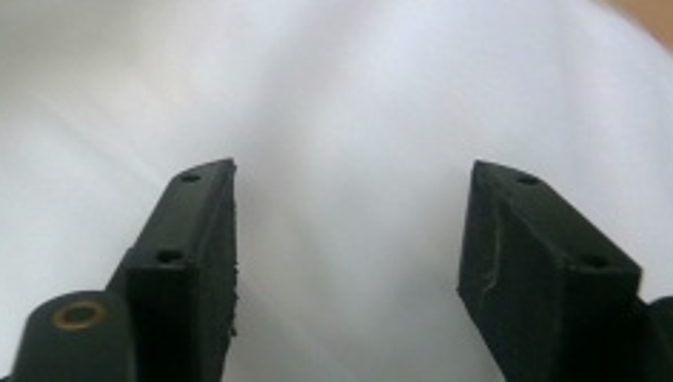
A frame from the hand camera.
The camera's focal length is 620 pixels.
**The cloth at (x=115, y=27) vs the spot at pixel (x=104, y=152): is the first one nearer the camera? True or false?**
false

**For this image, determine the depth of the spot at pixel (x=29, y=357). (Unit: cm) Number only.**
6.1

**Find the distance between the spot at pixel (x=332, y=143) and the camera. (Unit: cm) Number only.**
18.6

**How do the spot at pixel (x=86, y=41) and the spot at pixel (x=278, y=352) compare, which is closer to the camera?**
spot at pixel (x=278, y=352)

**How much is the distance from the spot at pixel (x=104, y=152) to the spot at pixel (x=332, y=143) in cm? Number only.**
6.9

